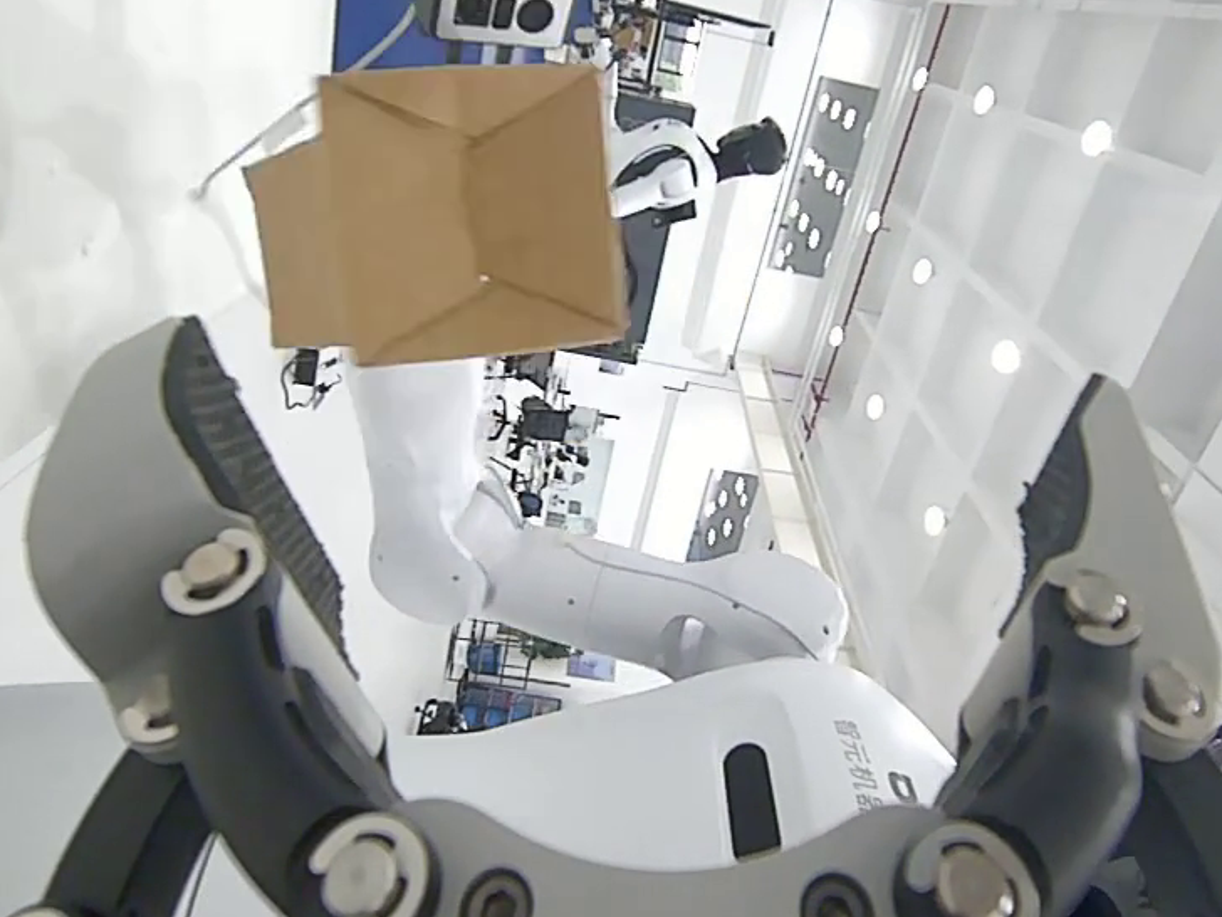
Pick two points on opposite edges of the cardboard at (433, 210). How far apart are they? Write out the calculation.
Actual span ≈ 8.4 cm
Edges: (420, 69), (447, 358)
Apparent span = √((447 − 420)² + (358 − 69)²) = 290 px
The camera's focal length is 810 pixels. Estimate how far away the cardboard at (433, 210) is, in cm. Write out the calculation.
Distance from the camera = focal length × actual span ÷ apparent span = 810 × 8.4 ÷ 290 = 23.5 cm
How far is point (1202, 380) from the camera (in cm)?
494.4
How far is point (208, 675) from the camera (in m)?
0.07
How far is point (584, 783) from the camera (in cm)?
42.6
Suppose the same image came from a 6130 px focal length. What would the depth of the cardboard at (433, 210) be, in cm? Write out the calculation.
Distance from the camera = focal length × actual span ÷ apparent span = 6130 × 8.4 ÷ 290 = 177.6 cm
